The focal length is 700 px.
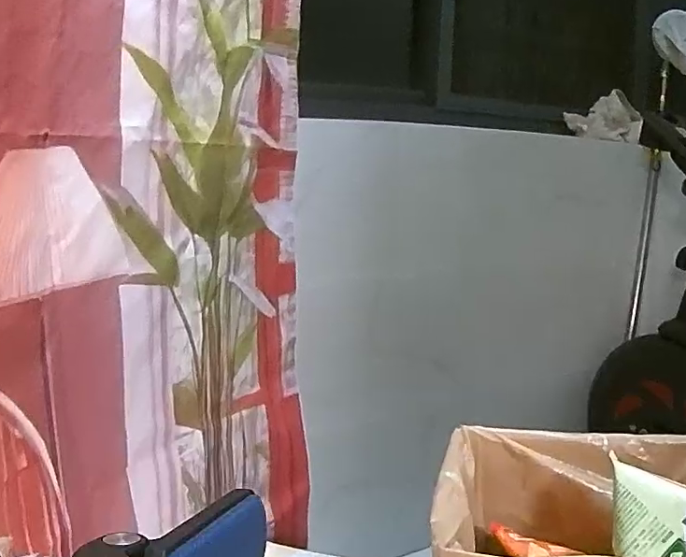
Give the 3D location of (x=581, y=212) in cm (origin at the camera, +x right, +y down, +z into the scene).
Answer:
(58.4, -16.9, 165.2)

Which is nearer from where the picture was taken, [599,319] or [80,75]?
[80,75]

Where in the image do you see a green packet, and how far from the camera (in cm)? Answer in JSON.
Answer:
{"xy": [644, 519], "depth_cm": 39.9}

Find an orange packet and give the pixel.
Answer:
(527, 542)

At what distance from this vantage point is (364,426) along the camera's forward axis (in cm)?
139.1

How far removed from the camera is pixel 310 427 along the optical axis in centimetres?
132.5

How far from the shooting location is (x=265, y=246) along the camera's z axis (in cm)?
90.5

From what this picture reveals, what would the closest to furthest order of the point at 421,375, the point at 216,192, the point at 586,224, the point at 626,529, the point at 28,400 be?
the point at 626,529
the point at 28,400
the point at 216,192
the point at 421,375
the point at 586,224

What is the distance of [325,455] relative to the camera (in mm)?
1352

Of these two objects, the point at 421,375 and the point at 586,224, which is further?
the point at 586,224

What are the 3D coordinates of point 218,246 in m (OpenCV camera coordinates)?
(-0.145, -0.038, 0.800)

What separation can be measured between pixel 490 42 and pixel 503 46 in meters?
0.044

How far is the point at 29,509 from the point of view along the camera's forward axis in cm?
51.9

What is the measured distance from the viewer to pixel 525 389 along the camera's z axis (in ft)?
5.313

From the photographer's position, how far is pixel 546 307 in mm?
1624

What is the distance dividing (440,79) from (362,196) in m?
0.393

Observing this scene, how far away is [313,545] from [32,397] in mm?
959

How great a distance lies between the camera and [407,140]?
4.534ft

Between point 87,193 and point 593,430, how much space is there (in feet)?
4.717
